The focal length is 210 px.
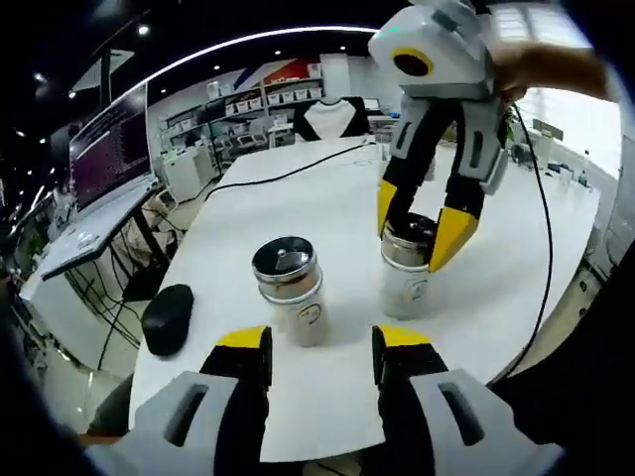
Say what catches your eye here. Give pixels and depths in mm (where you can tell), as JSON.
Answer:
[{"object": "monitor", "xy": [109, 149]}, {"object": "black mouse", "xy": [166, 317], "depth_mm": 167}, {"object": "white table", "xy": [327, 188], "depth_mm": 459}, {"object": "black cable", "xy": [551, 250]}]

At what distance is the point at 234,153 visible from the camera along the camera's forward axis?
4.10 m

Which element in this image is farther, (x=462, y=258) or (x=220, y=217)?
(x=220, y=217)

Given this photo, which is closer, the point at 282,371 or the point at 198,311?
the point at 282,371

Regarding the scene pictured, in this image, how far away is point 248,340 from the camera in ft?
0.28

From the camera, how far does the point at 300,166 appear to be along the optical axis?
654mm

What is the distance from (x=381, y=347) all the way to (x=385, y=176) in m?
0.13

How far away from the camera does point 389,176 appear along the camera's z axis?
163 millimetres

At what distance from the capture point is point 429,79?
0.09m

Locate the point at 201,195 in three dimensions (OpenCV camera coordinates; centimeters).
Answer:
(-204.4, -66.7, 300.8)

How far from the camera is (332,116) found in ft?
3.81

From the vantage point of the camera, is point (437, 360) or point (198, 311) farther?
point (198, 311)

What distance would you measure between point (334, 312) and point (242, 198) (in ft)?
1.28

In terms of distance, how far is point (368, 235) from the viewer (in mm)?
295

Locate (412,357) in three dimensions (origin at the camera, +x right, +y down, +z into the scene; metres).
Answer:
(0.036, 0.049, 0.069)

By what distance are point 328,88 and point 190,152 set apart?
3460 mm

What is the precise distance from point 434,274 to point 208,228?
0.40 m

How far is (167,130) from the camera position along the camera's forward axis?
371.4 cm
